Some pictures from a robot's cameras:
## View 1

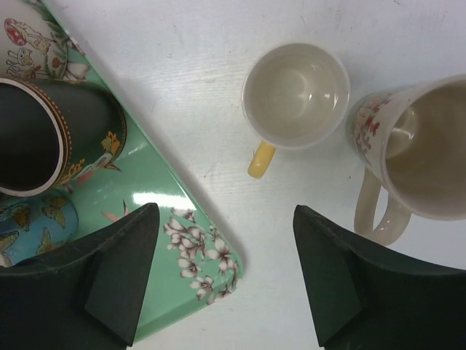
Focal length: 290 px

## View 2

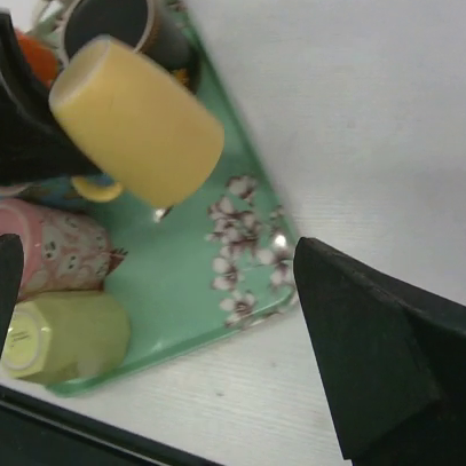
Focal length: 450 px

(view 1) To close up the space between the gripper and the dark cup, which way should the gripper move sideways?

left

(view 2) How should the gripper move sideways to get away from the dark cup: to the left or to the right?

right

